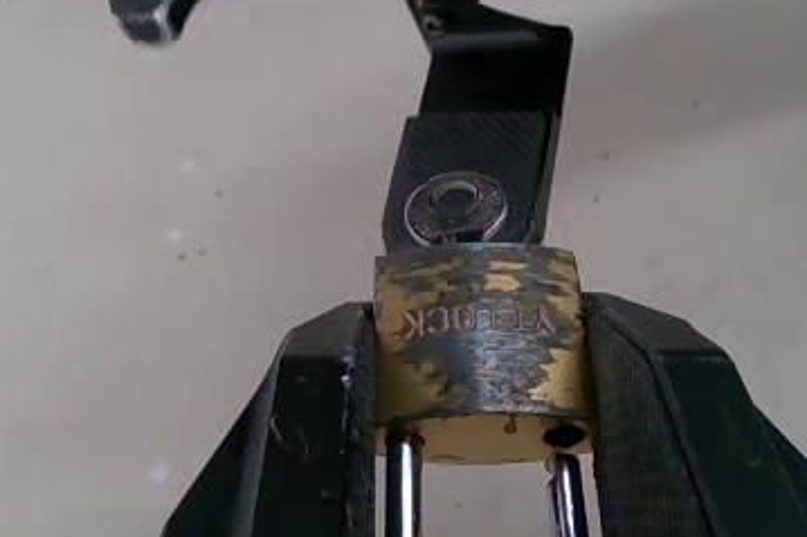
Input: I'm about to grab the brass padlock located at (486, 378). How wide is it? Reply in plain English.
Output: Around 2.2 cm, I'd say.
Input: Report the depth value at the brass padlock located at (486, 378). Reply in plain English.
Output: 9.0 cm.
